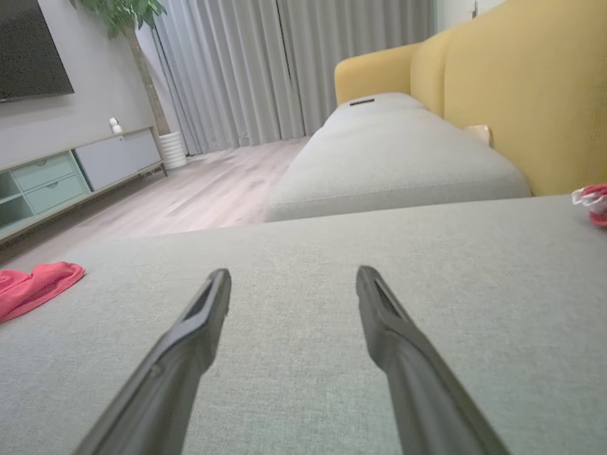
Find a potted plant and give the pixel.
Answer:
[124, 13]

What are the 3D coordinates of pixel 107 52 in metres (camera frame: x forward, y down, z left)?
(3.062, -1.733, 1.930)

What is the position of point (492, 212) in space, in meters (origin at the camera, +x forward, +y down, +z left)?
(0.388, -0.018, -0.229)

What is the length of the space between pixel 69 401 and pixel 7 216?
7.711 feet

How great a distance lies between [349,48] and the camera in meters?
3.494

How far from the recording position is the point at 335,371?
8.11 inches

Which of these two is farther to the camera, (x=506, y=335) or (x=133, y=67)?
(x=133, y=67)

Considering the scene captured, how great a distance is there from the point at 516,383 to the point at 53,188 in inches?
102.21

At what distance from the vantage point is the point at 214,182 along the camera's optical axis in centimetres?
256.1

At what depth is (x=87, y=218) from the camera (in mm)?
2274

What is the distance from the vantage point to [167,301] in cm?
31.8

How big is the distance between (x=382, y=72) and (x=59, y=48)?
2697mm

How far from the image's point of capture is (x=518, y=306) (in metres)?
0.231

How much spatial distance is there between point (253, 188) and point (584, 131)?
5.960ft

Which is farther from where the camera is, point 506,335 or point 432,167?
point 432,167

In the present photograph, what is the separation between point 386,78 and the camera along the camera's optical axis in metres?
2.695

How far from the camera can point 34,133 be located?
229.4cm

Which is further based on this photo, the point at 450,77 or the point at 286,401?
the point at 450,77
